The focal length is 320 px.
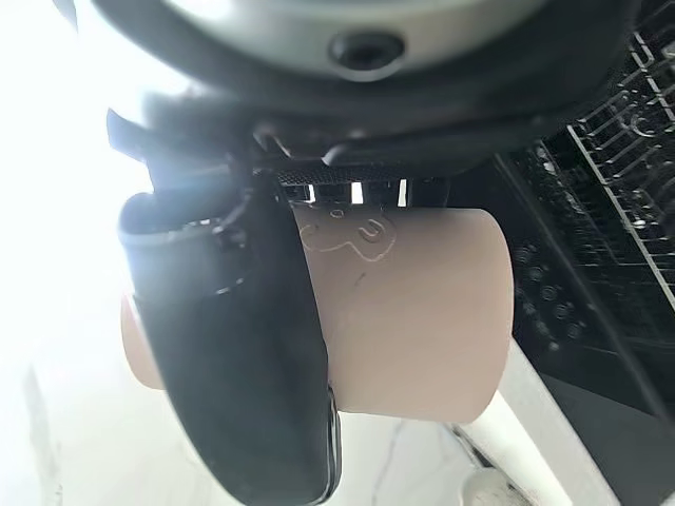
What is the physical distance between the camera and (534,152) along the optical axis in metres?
0.349

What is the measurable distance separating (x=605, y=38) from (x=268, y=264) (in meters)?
0.062

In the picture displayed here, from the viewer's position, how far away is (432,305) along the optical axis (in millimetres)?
90

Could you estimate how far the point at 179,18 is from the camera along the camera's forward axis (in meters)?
0.040

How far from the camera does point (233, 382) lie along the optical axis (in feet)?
0.206

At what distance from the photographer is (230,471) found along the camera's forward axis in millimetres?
70

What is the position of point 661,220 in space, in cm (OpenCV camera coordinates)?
(37.4, -5.0, 36.0)

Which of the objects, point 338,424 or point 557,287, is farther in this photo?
point 557,287

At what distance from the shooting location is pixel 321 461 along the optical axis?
0.253ft

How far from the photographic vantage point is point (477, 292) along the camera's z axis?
9.1cm

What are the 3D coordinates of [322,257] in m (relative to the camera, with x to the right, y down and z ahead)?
(-0.004, -0.002, 0.090)

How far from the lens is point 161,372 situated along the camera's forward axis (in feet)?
0.200

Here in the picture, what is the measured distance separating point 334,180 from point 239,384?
4.7 cm

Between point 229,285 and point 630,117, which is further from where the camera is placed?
point 630,117

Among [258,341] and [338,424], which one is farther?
[338,424]

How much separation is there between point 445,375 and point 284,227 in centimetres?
6.2

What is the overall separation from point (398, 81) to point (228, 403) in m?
0.065

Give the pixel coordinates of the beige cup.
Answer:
[421, 307]
